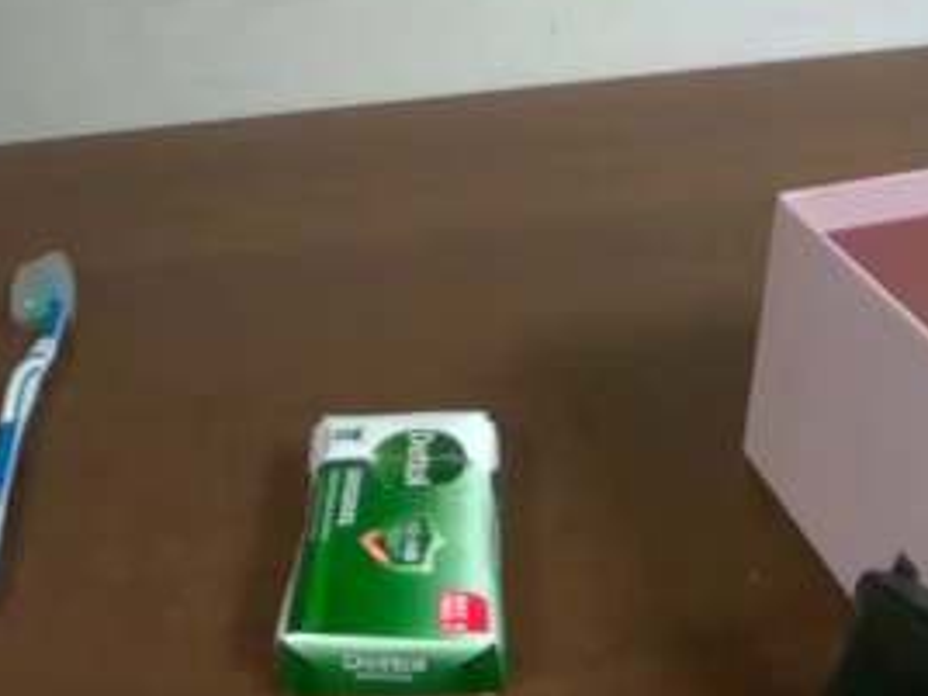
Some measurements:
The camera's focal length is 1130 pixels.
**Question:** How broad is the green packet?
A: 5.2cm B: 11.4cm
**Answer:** A

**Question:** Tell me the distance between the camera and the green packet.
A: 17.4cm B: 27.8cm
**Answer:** B

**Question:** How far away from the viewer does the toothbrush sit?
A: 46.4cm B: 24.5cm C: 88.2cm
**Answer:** A

